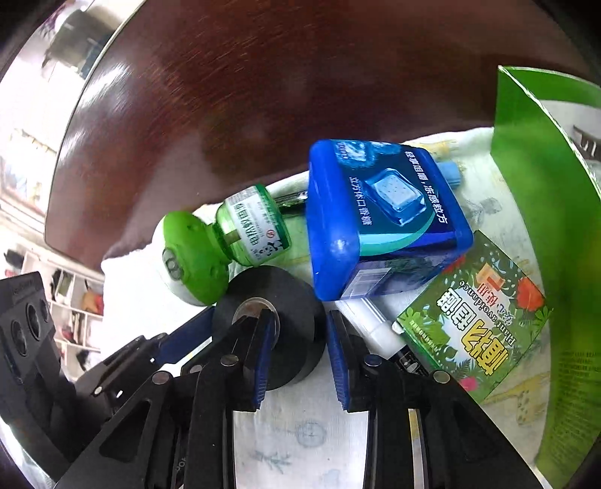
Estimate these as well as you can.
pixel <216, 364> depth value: 0.076m.
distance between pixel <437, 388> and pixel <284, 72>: 0.187m.
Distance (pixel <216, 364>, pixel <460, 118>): 0.263m.
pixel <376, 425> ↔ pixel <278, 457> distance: 0.140m.
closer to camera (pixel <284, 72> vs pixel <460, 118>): Pixel <284, 72>.
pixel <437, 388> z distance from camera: 0.062m.
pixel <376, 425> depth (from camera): 0.051m.
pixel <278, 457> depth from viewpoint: 0.132m.
